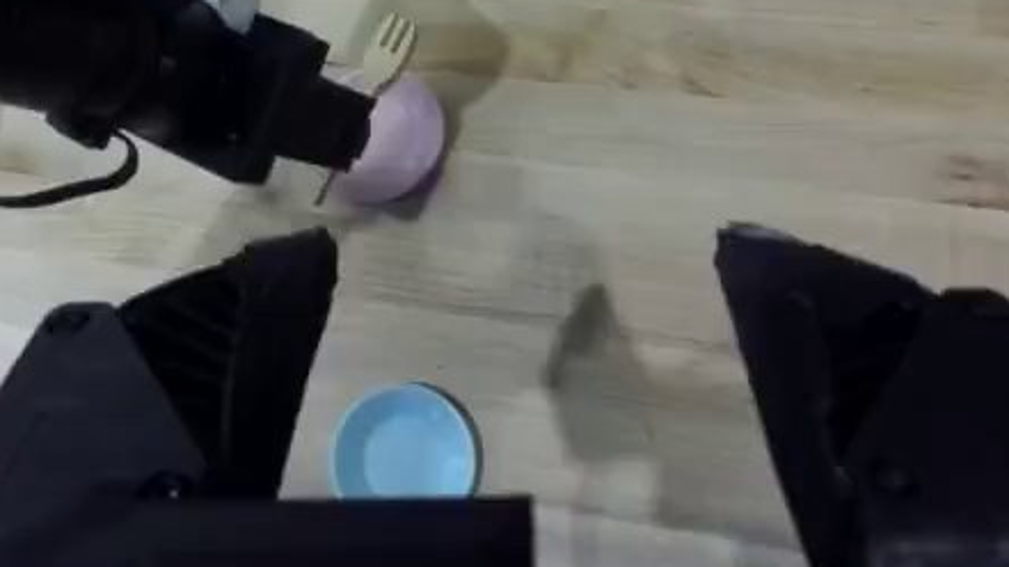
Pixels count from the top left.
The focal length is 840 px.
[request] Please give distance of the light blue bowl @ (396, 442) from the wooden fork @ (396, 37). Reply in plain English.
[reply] 231 mm
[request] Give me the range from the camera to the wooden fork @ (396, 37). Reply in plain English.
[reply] That's 497 mm.
